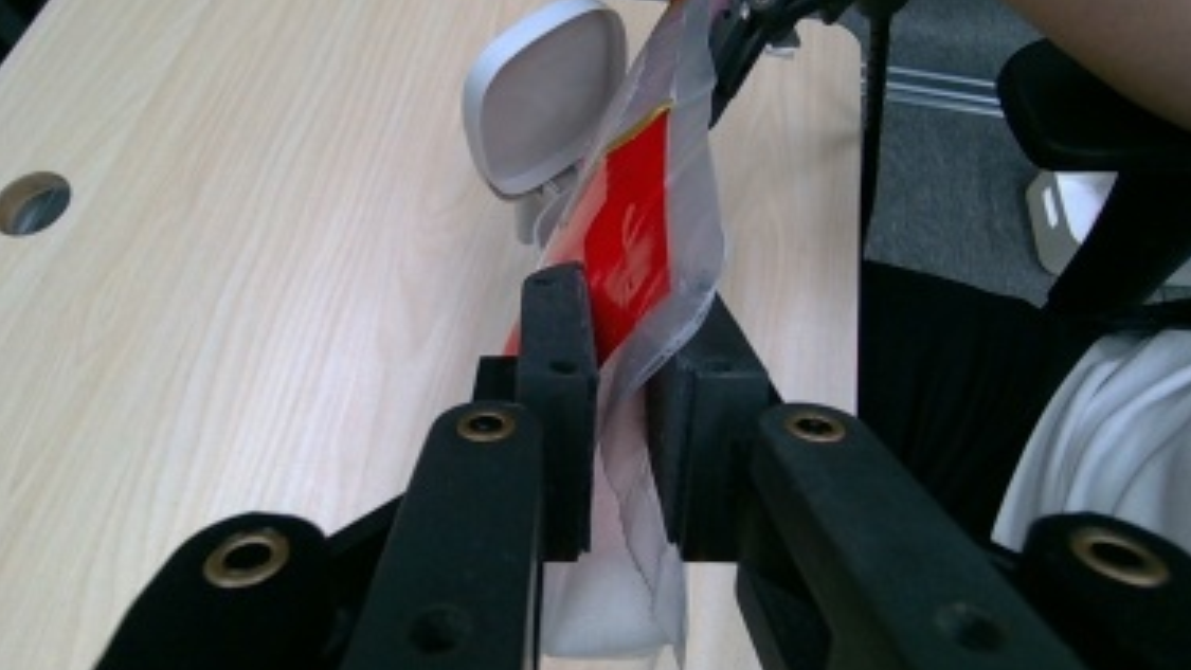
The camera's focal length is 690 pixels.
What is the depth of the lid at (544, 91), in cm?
26.2
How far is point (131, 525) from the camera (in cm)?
34.7
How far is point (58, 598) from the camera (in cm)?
33.2
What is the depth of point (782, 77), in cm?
46.7
